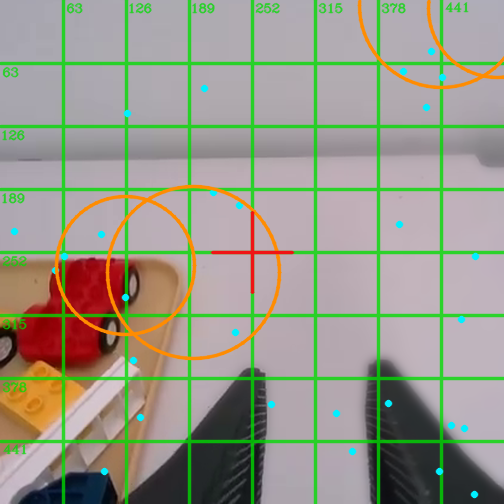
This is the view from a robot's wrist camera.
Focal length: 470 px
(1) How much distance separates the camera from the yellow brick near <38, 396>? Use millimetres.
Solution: It's 284 mm away.
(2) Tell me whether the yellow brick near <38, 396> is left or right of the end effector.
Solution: Left, that's it.
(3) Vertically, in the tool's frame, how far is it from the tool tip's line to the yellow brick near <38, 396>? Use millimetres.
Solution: Moving 149 mm down aligns it.
